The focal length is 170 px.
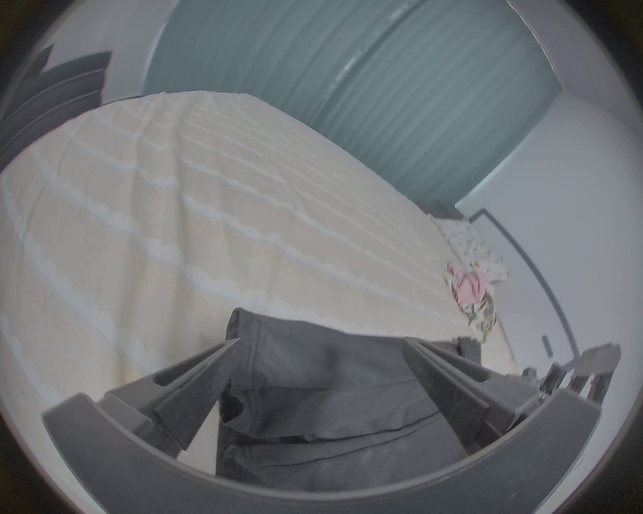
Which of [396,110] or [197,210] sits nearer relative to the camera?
[197,210]

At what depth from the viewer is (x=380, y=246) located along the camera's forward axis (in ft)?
1.20

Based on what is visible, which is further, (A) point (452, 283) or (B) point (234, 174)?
(A) point (452, 283)

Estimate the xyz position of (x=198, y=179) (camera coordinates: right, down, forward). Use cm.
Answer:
(-15.9, -10.1, 18.7)

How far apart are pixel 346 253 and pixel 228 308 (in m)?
0.19

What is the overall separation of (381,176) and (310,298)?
1581 mm

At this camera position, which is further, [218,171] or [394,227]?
[394,227]

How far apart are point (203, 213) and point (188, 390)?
0.569 ft

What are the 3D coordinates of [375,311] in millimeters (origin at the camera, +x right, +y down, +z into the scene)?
(77, 75, 231)

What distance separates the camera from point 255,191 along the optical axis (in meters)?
0.24

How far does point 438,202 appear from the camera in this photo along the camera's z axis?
5.260 ft

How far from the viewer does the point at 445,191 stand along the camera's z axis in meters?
1.50

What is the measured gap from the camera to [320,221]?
0.942ft

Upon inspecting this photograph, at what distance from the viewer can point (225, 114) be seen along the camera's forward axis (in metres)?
0.37

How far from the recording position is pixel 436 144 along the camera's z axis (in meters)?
1.16

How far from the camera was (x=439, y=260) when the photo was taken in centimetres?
64.0

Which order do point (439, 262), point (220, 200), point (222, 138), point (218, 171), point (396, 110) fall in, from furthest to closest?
point (396, 110)
point (439, 262)
point (222, 138)
point (218, 171)
point (220, 200)

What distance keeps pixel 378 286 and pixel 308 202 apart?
0.19m

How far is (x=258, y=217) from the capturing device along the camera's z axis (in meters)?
0.21

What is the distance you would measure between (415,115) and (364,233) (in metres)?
1.42

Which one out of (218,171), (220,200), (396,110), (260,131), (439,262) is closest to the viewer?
(220,200)

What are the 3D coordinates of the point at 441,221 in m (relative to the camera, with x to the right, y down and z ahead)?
(1.005, -0.299, 1.256)

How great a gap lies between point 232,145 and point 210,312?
1.071 ft
